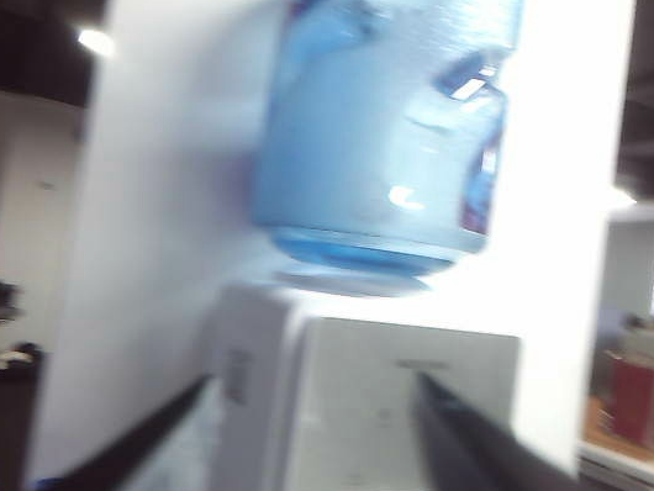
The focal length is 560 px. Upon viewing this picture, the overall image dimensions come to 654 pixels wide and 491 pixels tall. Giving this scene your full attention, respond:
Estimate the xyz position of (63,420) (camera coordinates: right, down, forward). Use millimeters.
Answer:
(-300, 199, 630)

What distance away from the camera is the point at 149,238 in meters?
0.657

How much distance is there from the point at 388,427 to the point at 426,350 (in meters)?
0.079

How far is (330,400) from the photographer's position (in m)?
0.484

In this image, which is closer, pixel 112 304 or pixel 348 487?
pixel 348 487

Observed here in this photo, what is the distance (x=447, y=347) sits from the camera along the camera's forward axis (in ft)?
1.776

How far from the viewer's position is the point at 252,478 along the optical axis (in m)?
0.457

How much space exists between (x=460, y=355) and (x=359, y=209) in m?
0.184

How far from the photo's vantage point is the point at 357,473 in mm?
498

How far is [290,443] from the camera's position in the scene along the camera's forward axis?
466 mm

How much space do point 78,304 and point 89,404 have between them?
118 mm

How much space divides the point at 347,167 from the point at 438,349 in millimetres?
197

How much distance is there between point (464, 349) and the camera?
55.0cm

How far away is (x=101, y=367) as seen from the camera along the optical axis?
643mm

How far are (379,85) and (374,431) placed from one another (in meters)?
0.305

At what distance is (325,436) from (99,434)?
1.040 feet

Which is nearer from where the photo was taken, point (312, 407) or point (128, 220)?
point (312, 407)

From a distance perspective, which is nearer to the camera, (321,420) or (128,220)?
(321,420)

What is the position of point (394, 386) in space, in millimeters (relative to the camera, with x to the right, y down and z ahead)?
(62, 130, 515)

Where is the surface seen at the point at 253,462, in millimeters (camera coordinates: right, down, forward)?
(-60, 178, 459)

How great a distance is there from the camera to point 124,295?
2.128 feet
